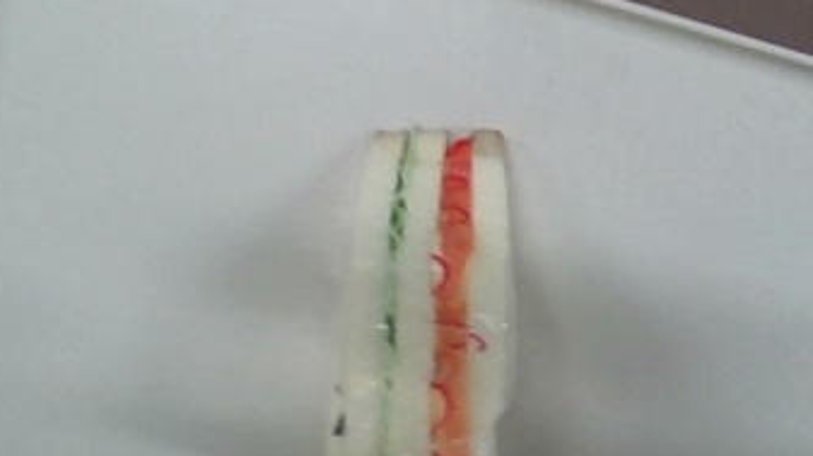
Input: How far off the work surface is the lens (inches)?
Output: 13.4 inches
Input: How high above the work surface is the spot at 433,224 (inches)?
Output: 1.6 inches
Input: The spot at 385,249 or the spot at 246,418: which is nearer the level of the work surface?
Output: the spot at 246,418
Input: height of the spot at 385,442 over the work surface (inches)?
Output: 3.5 inches
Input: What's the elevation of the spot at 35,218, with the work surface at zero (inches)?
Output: 0.0 inches
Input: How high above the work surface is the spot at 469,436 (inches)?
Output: 3.5 inches
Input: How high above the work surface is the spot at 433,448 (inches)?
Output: 3.6 inches
